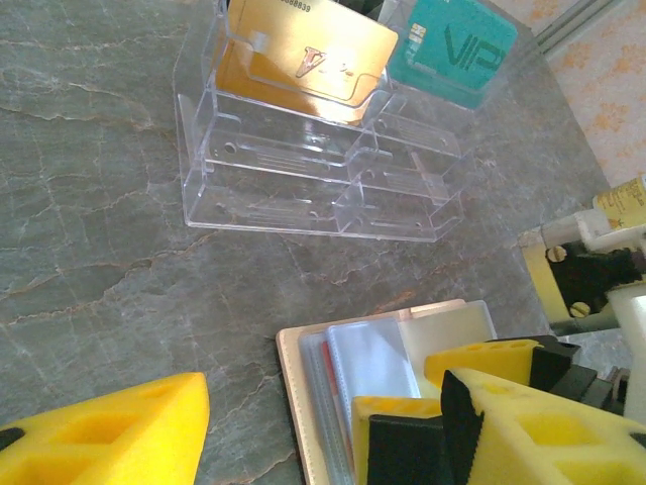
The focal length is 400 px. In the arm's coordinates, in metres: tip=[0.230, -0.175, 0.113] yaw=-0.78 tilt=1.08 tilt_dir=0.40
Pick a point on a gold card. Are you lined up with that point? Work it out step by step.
Gold card: at (303, 56)
Going straight down, the gripper lands at: (186, 422)
Error right in the image ≈ 0.009 m
Error up in the image ≈ 0.162 m
Image right, in the arm's axes = (cos(yaw), sin(yaw)) = (cos(-0.78), sin(-0.78)) = (0.711, -0.703)
Image up, in the arm's axes = (-sin(yaw), cos(yaw)) = (0.703, 0.711)
Move = error right × image right + error up × image up = 0.009 × (0.711, -0.703) + 0.162 × (0.703, 0.711) = (0.120, 0.109) m
Goal = tip + move = (0.230, -0.175) + (0.120, 0.109) = (0.350, -0.066) m
Distance to move = √(0.120² + 0.109²) = 0.162 m
Lined up (within 0.02 m)? 0.162 ≥ 0.02, so no
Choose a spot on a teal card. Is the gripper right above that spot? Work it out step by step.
Teal card: at (454, 45)
Going straight down, the gripper lands at: (186, 422)
Error right in the image ≈ 0.102 m
Error up in the image ≈ 0.212 m
Image right, in the arm's axes = (cos(yaw), sin(yaw)) = (cos(-0.78), sin(-0.78)) = (0.711, -0.703)
Image up, in the arm's axes = (-sin(yaw), cos(yaw)) = (0.703, 0.711)
Move = error right × image right + error up × image up = 0.102 × (0.711, -0.703) + 0.212 × (0.703, 0.711) = (0.222, 0.079) m
Goal = tip + move = (0.230, -0.175) + (0.222, 0.079) = (0.452, -0.096) m
Distance to move = √(0.222² + 0.079²) = 0.236 m
Lined up (within 0.02 m)? 0.236 ≥ 0.02, so no
